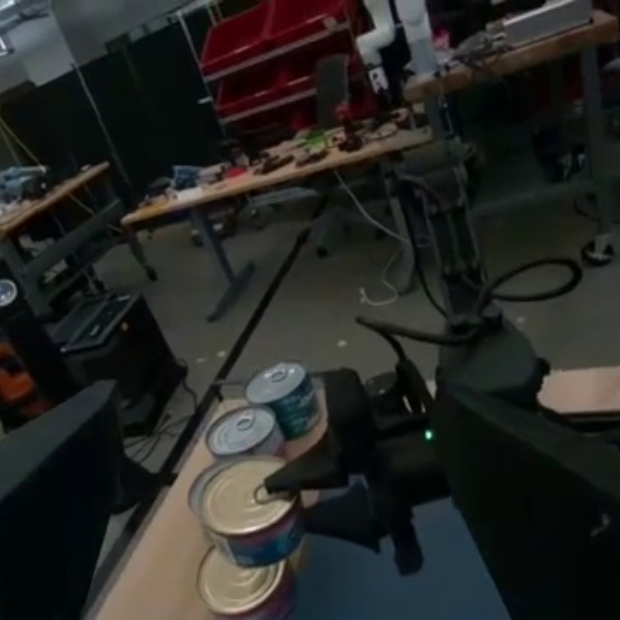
The distance from the camera to the tin at (x=278, y=388) is 67.5 cm.
The distance from the camera to the lid at (x=236, y=588) is 47.7 cm.
From the image, the width of the tin at (x=278, y=388) is estimated at 6.1 cm.
